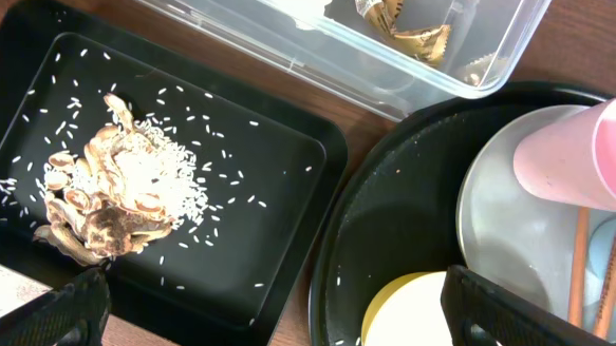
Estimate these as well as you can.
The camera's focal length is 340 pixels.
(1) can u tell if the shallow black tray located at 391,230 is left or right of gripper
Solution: right
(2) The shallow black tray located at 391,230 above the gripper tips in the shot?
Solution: yes
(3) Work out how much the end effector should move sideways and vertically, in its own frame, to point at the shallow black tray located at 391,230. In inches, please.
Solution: right by 3.7 inches; down by 4.0 inches
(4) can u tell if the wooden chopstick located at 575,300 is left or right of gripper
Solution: right
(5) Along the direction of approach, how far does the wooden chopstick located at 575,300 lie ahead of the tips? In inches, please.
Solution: 5.1 inches
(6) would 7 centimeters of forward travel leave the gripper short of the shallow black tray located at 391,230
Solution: yes
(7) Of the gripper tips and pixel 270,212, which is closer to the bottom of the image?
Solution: the gripper tips
